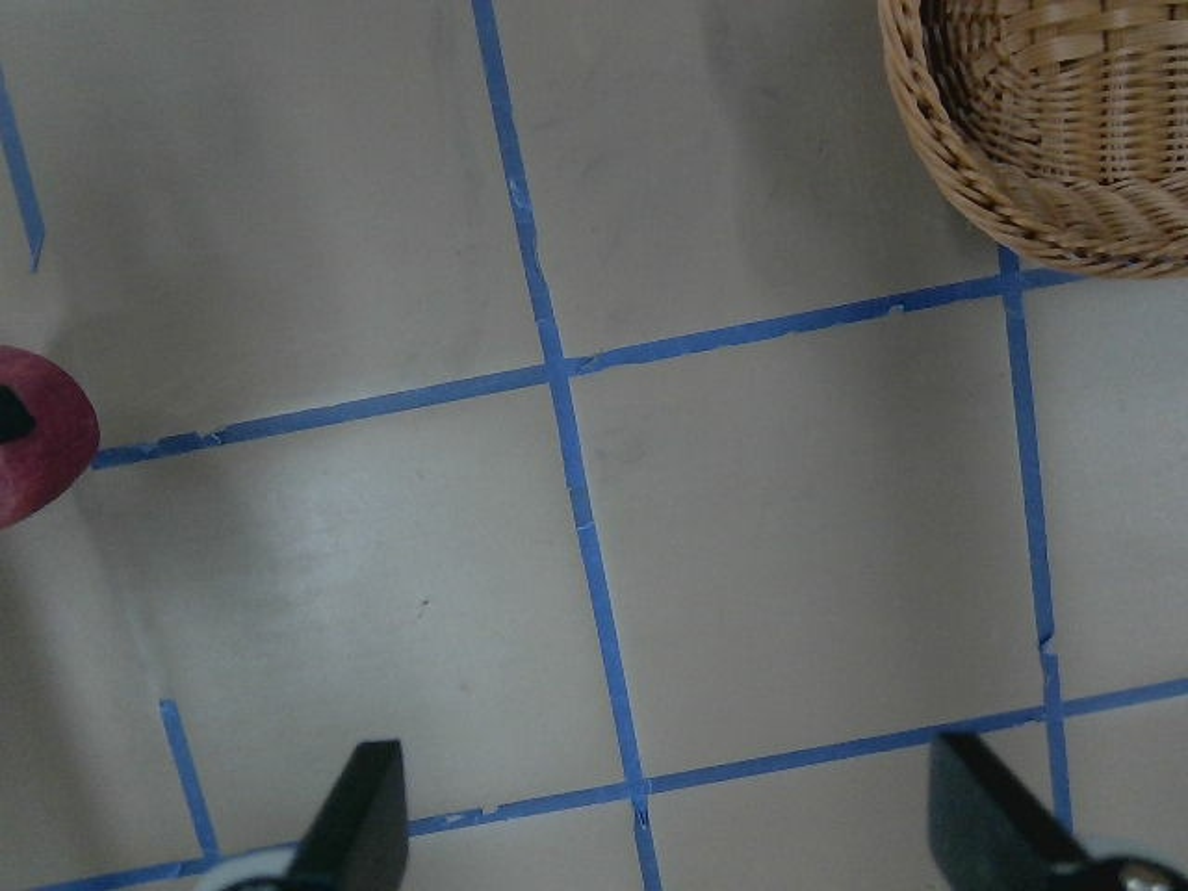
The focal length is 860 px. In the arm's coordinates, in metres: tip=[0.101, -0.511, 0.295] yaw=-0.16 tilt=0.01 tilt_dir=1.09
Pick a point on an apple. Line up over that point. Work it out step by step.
Apple: pixel (47, 413)
Where the gripper would land: (619, 498)
Offset right in the picture: about -0.259 m
Offset up in the picture: about 0.055 m
Picture right, in the arm's axes = (cos(yaw), sin(yaw)) = (cos(-0.16), sin(-0.16)) = (0.987, -0.159)
Picture up, in the arm's axes = (-sin(yaw), cos(yaw)) = (0.159, 0.987)
Move = offset right * picture right + offset up * picture up = -0.259 * (0.987, -0.159) + 0.055 * (0.159, 0.987) = (-0.247, 0.095) m
Goal = tip + move = (0.101, -0.511) + (-0.247, 0.095) = (-0.146, -0.416) m
Length of the move = sqrt((-0.247)^2 + 0.095^2) = 0.265 m
Already lined up (within 0.02 m)? 0.265 >= 0.02, so no
